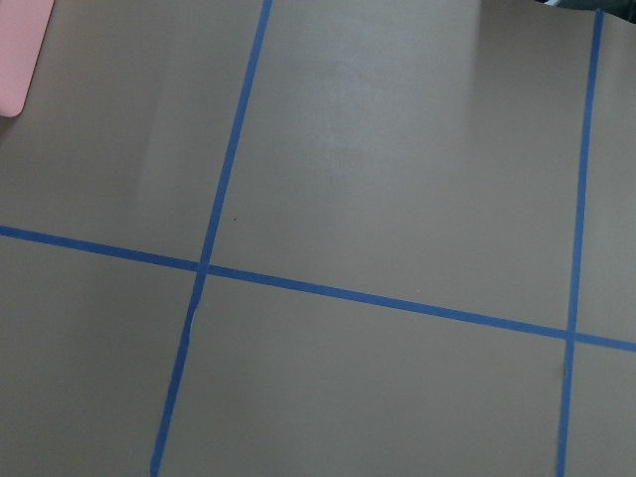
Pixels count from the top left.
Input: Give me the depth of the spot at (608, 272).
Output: 20.3 inches.
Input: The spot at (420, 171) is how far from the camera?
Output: Estimated at 20.3 inches.
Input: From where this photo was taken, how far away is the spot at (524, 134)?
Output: It's 21.1 inches away.
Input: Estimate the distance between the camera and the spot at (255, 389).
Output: 18.0 inches or so.
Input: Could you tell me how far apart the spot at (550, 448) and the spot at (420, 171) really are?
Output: Looks like 12.7 inches.
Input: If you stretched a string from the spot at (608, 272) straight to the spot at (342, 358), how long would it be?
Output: Close to 12.5 inches.
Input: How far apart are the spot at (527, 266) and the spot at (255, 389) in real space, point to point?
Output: About 12.6 inches, straight-line.
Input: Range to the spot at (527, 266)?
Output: Maybe 20.0 inches.
